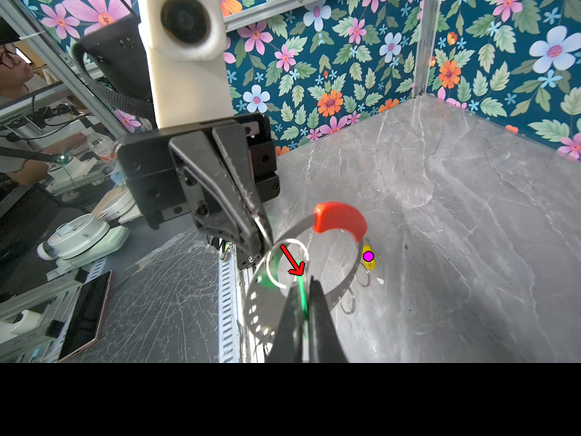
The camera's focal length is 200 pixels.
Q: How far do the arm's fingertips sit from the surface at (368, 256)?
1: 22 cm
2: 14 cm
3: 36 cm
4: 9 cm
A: 3: 36 cm
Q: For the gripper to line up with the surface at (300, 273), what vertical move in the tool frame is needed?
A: up 1 cm
